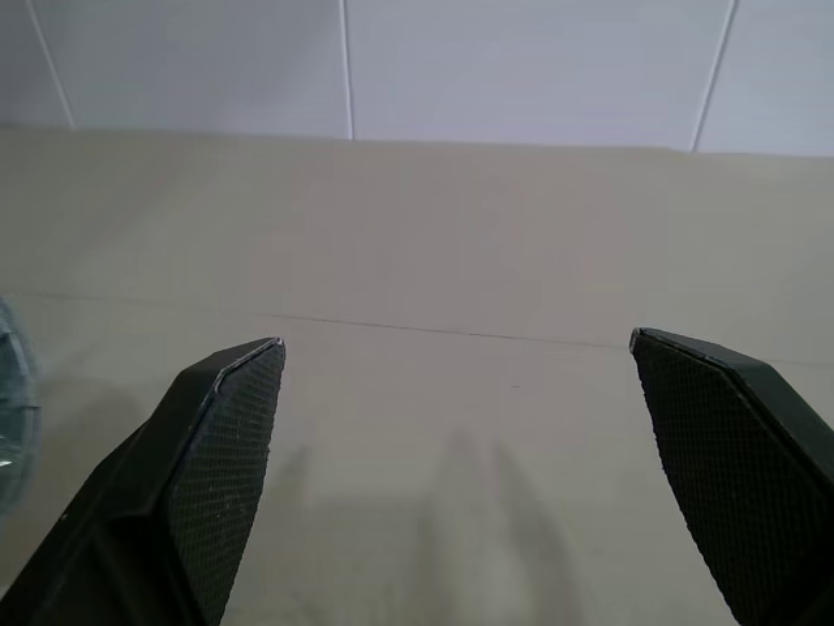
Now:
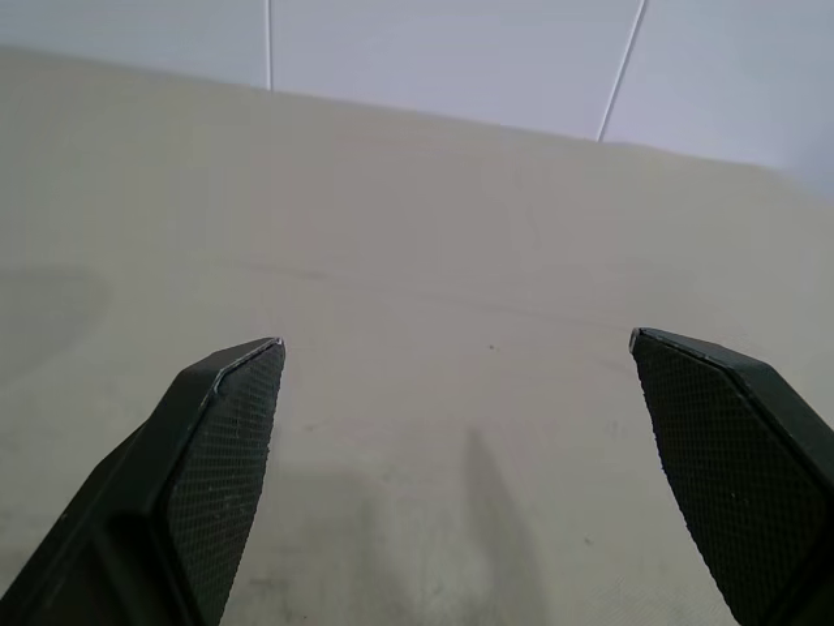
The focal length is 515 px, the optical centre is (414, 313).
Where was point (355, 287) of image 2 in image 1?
[502, 340]
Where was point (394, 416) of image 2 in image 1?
[581, 476]
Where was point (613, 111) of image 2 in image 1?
[706, 118]
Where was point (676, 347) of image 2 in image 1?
on the gripper
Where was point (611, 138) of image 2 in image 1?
[705, 148]
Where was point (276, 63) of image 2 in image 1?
[362, 114]
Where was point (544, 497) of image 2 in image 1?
hidden
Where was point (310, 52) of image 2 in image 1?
[394, 100]
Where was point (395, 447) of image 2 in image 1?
[591, 509]
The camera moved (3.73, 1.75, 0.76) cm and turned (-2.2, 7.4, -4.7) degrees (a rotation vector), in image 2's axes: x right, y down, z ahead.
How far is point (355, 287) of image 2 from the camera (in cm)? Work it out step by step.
In image 1: (502, 340)
Lens distortion: small
Without the rotation = (502, 340) rotated by (2.2, -7.4, 4.7) degrees = (433, 324)
Disparity in x = 433 - 355 = 78 px
Pixels from centre = 433 - 414 = 19 px
Depth = (focal length · move right - pixels from centre · move ahead) / disparity = (515 · 3.73 - 19 · 0.76) / 78 = (1920.95 - 14.44) / 78 = 1906.51 / 78 = 24.4 cm
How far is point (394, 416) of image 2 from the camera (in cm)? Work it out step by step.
In image 1: (581, 476)
Lens distortion: small
Without the rotation = (581, 476) rotated by (2.2, -7.4, 4.7) degrees = (496, 460)
Disparity in x = 496 - 394 = 102 px
Pixels from centre = 496 - 414 = 82 px
Depth = (focal length · move right - pixels from centre · move ahead) / disparity = (515 · 3.73 - 82 · 0.76) / 102 = (1920.95 - 62.32) / 102 = 1858.63 / 102 = 18.2 cm
